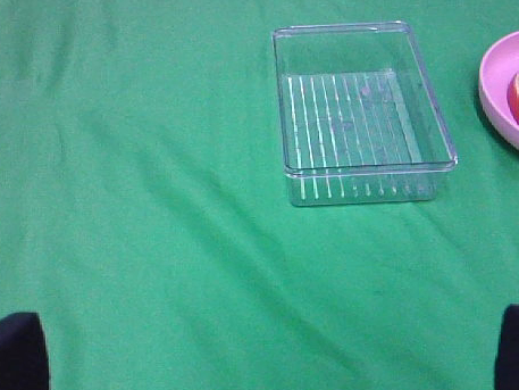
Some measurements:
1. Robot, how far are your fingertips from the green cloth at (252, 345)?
Estimated at 0.272 meters.
